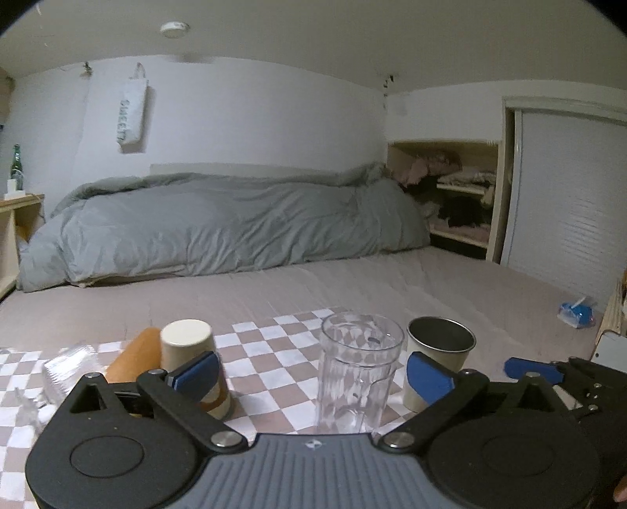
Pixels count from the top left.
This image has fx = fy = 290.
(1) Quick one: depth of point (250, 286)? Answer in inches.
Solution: It's about 35.1in away.
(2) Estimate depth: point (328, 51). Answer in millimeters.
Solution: Depth: 1016mm.
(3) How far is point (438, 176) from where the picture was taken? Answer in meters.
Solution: 1.482m from the camera.
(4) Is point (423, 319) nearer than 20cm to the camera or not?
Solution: no
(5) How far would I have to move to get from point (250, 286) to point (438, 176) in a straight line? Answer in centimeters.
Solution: Straight line: 125.3cm.
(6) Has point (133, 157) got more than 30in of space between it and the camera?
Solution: yes
